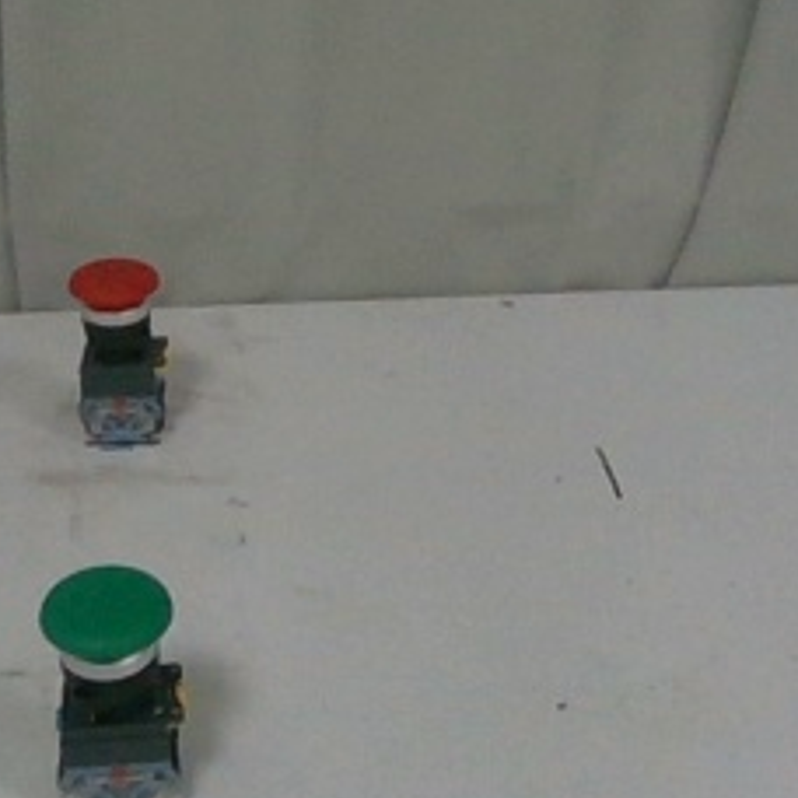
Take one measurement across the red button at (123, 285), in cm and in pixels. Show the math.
True span ≈ 3.7 cm
Edges: (71, 285), (159, 285)
Apparent span = 159 - 71 = 88 px
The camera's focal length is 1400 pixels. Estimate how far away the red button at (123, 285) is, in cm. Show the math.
Depth = focal length × true span / apparent span = 1400 × 3.7 / 88 = 58.9 cm
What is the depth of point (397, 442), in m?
0.608
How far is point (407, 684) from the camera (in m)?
0.479
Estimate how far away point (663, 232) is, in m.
0.697
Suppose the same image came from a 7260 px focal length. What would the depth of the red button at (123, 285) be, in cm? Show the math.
Depth = focal length × true span / apparent span = 7260 × 3.7 / 88 = 305.2 cm
